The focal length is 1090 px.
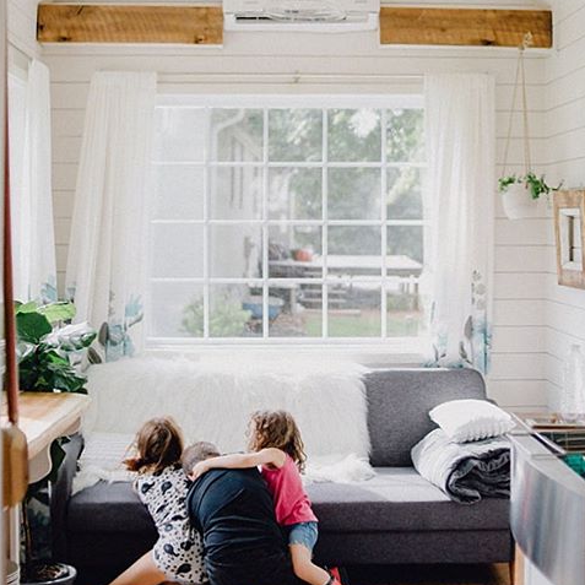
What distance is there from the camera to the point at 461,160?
524 centimetres

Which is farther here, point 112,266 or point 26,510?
point 112,266

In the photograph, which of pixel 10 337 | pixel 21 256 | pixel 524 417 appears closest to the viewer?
pixel 10 337

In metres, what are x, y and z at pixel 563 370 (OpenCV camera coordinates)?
(1.26, 0.37, 5.02)

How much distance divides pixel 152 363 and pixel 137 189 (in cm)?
84

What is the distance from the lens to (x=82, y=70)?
530 cm

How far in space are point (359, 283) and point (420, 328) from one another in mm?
379

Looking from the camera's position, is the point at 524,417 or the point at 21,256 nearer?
the point at 524,417

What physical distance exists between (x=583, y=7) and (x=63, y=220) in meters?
2.61

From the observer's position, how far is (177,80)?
5.33 meters

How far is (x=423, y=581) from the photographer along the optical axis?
4404 mm

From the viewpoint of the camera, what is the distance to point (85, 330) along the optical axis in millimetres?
4271

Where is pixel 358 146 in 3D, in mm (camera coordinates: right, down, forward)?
(335, -738, 5509)

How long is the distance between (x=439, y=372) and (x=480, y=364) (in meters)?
0.25

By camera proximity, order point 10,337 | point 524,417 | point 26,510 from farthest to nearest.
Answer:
point 26,510, point 524,417, point 10,337

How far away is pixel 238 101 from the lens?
5417mm

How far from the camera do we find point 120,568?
431 cm

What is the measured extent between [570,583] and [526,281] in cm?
328

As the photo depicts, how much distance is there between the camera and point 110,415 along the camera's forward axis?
4916 mm

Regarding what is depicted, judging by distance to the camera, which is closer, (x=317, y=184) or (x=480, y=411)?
(x=480, y=411)

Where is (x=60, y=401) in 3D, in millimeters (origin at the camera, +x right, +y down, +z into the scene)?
(-759, 358, 3569)

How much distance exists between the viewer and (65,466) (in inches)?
169

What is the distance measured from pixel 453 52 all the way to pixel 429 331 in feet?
4.49
